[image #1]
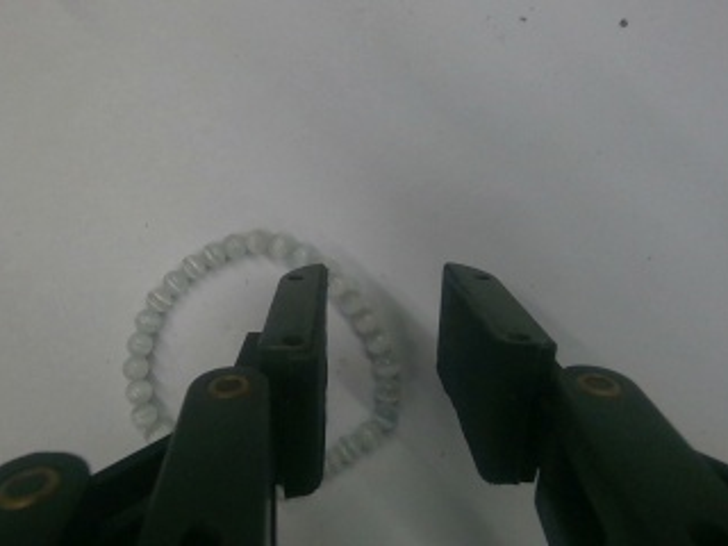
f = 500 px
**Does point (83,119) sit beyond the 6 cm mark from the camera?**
Yep

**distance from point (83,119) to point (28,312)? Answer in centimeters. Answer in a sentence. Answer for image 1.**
They're about 5.3 cm apart.

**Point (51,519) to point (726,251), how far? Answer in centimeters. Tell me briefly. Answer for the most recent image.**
About 15.1 cm, straight-line.

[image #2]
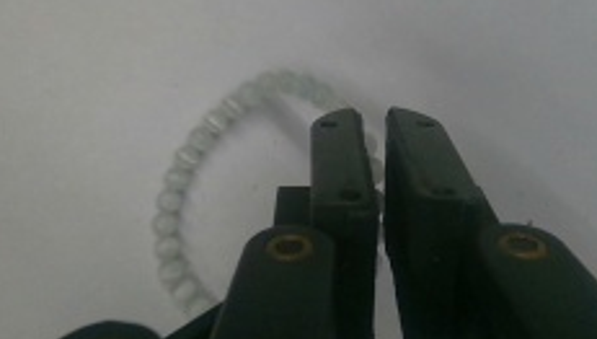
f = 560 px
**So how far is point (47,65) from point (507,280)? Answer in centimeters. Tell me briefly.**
approx 12.7 cm

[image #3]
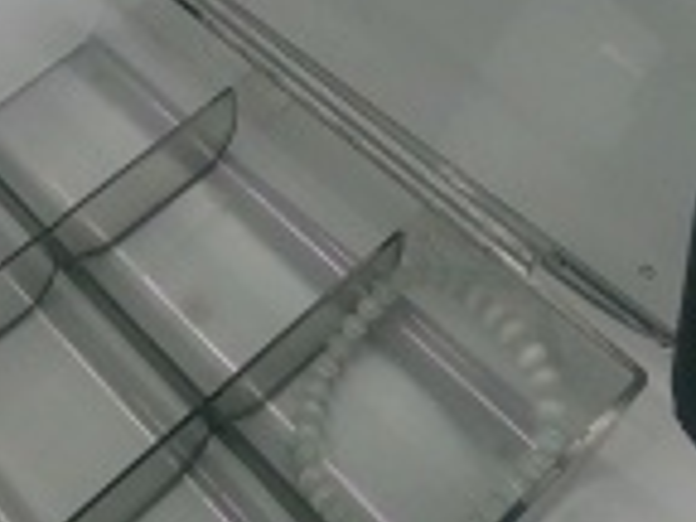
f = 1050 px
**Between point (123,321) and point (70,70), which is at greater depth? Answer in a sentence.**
It would be point (70,70).

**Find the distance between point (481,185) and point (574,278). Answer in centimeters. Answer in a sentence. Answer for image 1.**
I'd say 3.3 cm.

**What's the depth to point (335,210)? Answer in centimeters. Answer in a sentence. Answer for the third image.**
It's about 26.7 cm away.

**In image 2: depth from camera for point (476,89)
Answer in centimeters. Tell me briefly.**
Close to 13.7 cm.

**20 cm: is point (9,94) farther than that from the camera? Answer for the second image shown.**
Nope

